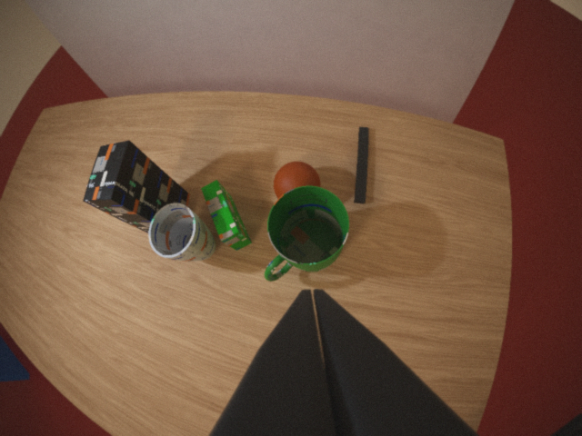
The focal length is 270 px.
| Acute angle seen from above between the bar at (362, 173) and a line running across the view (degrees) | 81° |
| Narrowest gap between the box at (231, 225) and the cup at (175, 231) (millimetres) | 15 mm |
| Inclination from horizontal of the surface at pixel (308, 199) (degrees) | 89° |
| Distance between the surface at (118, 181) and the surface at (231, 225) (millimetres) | 169 mm |
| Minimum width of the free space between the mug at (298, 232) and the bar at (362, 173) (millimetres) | 56 mm |
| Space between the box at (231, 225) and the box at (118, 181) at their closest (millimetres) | 62 mm |
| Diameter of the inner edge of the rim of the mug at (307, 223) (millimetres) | 93 mm |
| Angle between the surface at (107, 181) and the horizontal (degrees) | 0° |
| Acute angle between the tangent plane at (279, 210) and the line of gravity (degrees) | 1° |
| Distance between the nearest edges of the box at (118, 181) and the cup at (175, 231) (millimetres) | 7 mm |
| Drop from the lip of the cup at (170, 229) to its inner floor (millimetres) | 106 mm |
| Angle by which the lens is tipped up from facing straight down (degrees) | 19° |
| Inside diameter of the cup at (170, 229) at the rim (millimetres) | 72 mm |
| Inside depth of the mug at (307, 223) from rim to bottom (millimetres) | 120 mm |
